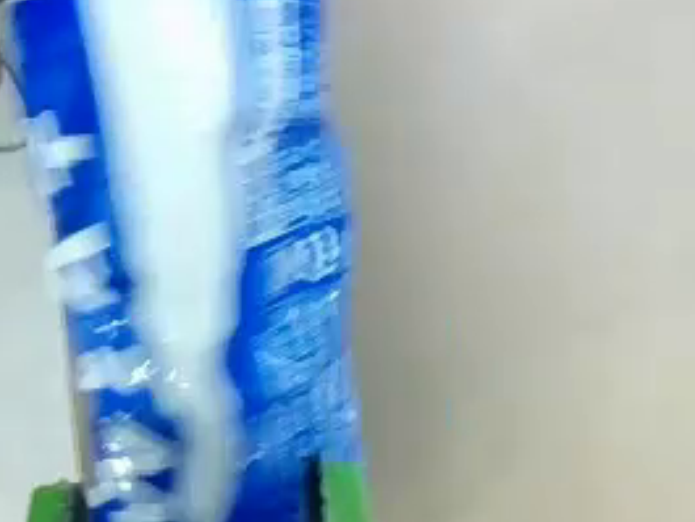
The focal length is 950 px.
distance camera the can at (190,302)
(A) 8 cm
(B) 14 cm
(B)
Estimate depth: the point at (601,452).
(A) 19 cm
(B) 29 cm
(A)
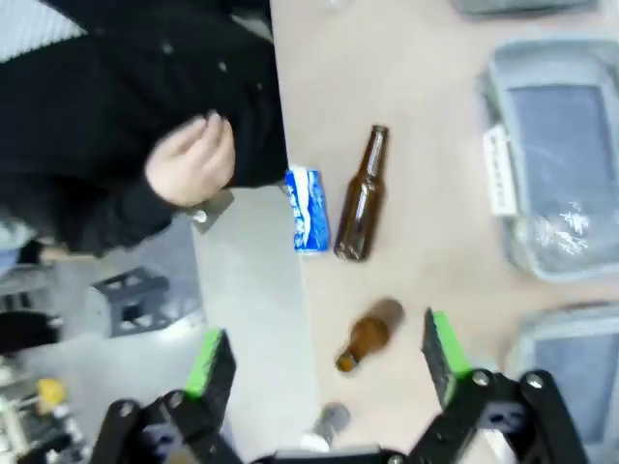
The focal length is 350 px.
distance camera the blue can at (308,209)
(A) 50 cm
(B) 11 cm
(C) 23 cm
(A)
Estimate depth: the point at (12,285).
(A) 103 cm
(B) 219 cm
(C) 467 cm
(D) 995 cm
(B)
